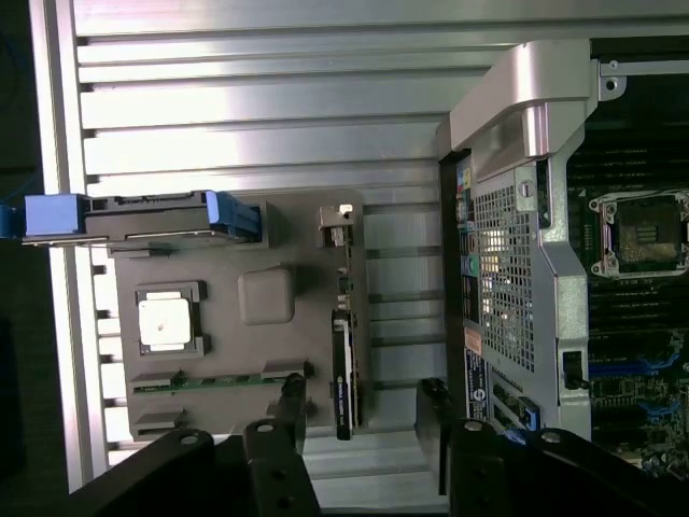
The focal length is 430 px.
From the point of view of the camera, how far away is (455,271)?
14.40 inches

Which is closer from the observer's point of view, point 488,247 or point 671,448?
point 488,247

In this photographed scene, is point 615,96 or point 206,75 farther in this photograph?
point 206,75

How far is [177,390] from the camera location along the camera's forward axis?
1.137 ft

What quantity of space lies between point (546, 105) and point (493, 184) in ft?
0.255

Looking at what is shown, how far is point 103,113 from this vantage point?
14.58 inches

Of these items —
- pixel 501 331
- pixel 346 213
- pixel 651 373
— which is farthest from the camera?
pixel 651 373

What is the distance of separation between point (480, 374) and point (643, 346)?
0.482ft

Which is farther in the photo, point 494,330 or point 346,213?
point 494,330

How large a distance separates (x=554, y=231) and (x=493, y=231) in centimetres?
6.4

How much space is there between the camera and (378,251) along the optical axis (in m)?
0.380

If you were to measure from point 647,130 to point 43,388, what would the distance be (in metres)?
1.532

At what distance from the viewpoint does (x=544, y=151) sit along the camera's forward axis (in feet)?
0.714

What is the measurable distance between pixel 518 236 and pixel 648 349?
0.222 metres

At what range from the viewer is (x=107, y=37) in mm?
369

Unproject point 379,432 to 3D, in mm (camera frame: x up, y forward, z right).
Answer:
(-153, 383, 33)

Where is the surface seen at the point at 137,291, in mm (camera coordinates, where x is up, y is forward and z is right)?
(-23, 355, -174)

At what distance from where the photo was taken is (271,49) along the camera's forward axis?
1.219 ft

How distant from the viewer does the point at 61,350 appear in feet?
1.223

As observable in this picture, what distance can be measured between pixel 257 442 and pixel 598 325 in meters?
0.363

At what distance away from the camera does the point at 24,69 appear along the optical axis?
121.9 cm

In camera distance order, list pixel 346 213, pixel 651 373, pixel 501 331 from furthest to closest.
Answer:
pixel 651 373 > pixel 501 331 > pixel 346 213

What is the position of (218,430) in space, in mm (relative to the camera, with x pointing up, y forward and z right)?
(-147, 371, -110)
